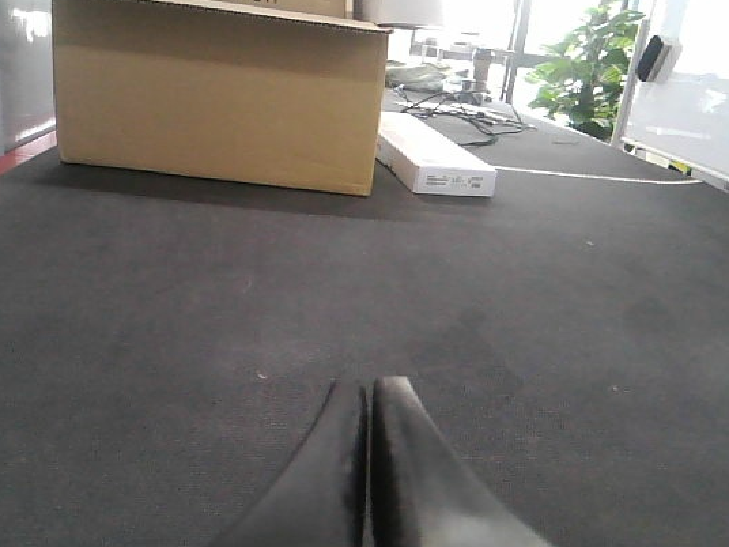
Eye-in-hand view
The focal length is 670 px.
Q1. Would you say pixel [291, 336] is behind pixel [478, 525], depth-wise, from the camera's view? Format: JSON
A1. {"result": true}

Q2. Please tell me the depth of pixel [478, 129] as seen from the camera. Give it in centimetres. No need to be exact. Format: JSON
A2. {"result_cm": 184}

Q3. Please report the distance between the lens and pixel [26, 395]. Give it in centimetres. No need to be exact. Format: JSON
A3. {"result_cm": 44}

